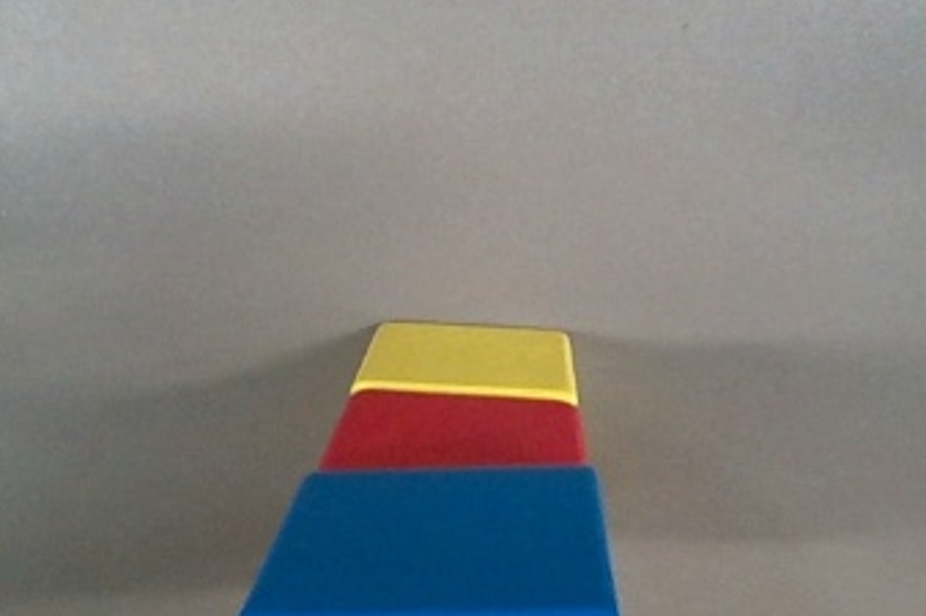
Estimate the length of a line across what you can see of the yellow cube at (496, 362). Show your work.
Physical span ≈ 4.9 cm
Opposite edges: (364, 356), (575, 367)
Apparent span = √((575 - 364)² + (367 - 356)²) = 211 px
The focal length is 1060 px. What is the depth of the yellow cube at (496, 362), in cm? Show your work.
Distance = focal length · physical span / apparent span = 1060 · 4.9 / 211 = 24.6 cm
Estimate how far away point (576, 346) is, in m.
0.273
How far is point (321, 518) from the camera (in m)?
0.162
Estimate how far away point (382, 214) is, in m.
0.263
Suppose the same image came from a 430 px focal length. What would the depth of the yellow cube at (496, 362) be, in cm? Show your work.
Distance = focal length · physical span / apparent span = 430 · 4.9 / 211 = 10.0 cm
